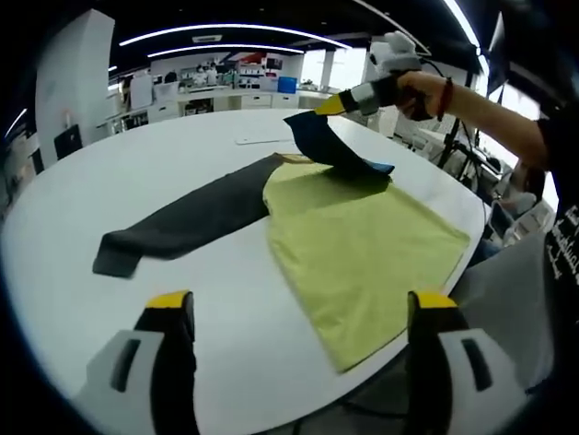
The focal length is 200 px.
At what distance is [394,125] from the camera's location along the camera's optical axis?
144.58 inches

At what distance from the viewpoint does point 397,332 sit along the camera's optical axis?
0.528 ft

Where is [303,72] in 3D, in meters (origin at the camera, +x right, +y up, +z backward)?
(0.392, 4.773, -5.068)

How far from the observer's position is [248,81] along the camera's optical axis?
14.844ft

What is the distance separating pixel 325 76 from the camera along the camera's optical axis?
183.11 inches

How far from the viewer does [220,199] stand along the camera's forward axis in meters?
0.315

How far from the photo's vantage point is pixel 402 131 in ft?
12.379

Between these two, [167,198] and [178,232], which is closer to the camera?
[178,232]

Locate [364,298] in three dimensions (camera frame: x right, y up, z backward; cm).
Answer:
(8.5, -9.3, -19.8)

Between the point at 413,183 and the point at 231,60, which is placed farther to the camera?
the point at 231,60

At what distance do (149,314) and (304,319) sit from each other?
0.493 feet

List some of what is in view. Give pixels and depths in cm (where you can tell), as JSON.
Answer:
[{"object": "thin white strip", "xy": [264, 139], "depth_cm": 56.8}, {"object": "blue sleeve", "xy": [332, 148], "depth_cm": 34.4}, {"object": "white table", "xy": [80, 208]}]

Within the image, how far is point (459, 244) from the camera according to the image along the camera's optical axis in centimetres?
27.2

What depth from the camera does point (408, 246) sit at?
0.265 m

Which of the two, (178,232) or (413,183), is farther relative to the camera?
(413,183)

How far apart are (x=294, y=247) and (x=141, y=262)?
216 mm

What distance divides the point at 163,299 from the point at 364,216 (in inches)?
12.15

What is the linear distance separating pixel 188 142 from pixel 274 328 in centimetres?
59.8
